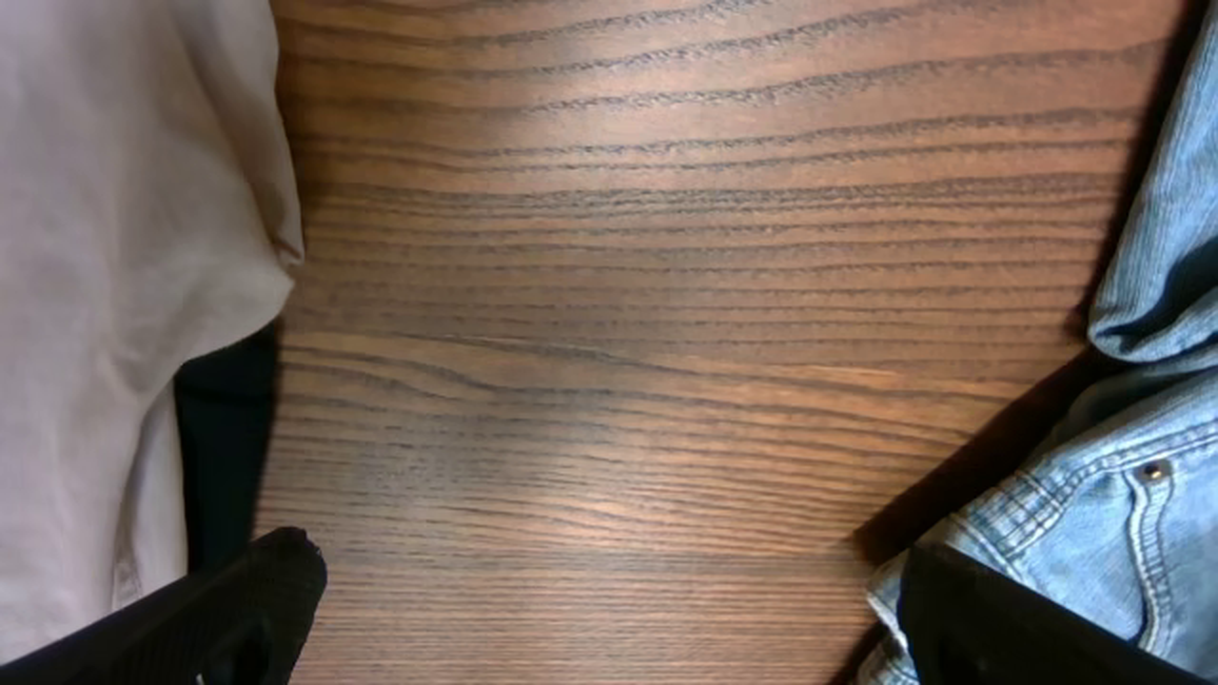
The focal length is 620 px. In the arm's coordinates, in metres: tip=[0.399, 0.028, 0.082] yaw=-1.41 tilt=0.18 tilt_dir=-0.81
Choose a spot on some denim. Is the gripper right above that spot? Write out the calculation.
Denim: at (1093, 526)
Going straight down, the gripper lands at: (563, 354)
Offset right in the picture: about 0.176 m
Offset up in the picture: about -0.063 m
Picture right, in the arm's axes = (cos(yaw), sin(yaw)) = (cos(-1.41), sin(-1.41)) = (0.160, -0.987)
Picture up, in the arm's axes = (-sin(yaw), cos(yaw)) = (0.987, 0.160)
Move = offset right * picture right + offset up * picture up = 0.176 * (0.160, -0.987) + (-0.063) * (0.987, 0.160) = (-0.034, -0.184) m
New position = tip + move = (0.399, 0.028) + (-0.034, -0.184) = (0.365, -0.156) m
Distance to move = sqrt((-0.034)^2 + (-0.184)^2) = 0.187 m
Lined up (within 0.02 m)? 0.187 >= 0.02, so no
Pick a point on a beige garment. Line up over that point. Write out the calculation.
Beige garment: at (149, 187)
Going straight down, the gripper lands at: (563, 354)
Offset right in the picture: about -0.079 m
Offset up in the picture: about 0.051 m
Picture right, in the arm's axes = (cos(yaw), sin(yaw)) = (cos(-1.41), sin(-1.41)) = (0.160, -0.987)
Picture up, in the arm's axes = (-sin(yaw), cos(yaw)) = (0.987, 0.160)
Move = offset right * picture right + offset up * picture up = -0.079 * (0.160, -0.987) + 0.051 * (0.987, 0.160) = (0.038, 0.086) m
New position = tip + move = (0.399, 0.028) + (0.038, 0.086) = (0.437, 0.114) m
Distance to move = sqrt(0.038^2 + 0.086^2) = 0.094 m
Lined up before the move (within 0.02 m)? 0.094 >= 0.02, so no
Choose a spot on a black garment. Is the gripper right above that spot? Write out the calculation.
Black garment: at (225, 379)
Going straight down, the gripper lands at: (563, 354)
Offset right in the picture: about -0.087 m
Offset up in the picture: about 0.000 m
Picture right, in the arm's axes = (cos(yaw), sin(yaw)) = (cos(-1.41), sin(-1.41)) = (0.160, -0.987)
Picture up, in the arm's axes = (-sin(yaw), cos(yaw)) = (0.987, 0.160)
Move = offset right * picture right + offset up * picture up = -0.087 * (0.160, -0.987) + 0.000 * (0.987, 0.160) = (-0.014, 0.086) m
New position = tip + move = (0.399, 0.028) + (-0.014, 0.086) = (0.385, 0.114) m
Distance to move = sqrt((-0.014)^2 + 0.086^2) = 0.087 m
Lined up (within 0.02 m)? 0.087 >= 0.02, so no
